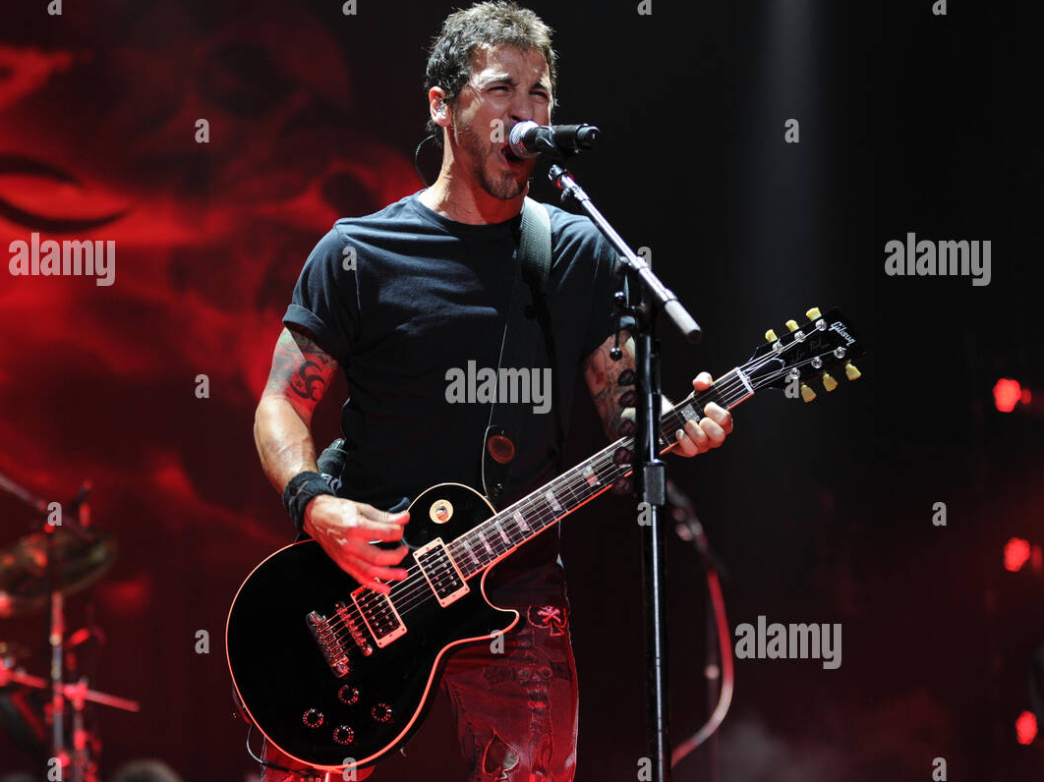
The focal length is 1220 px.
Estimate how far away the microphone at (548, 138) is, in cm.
262.5
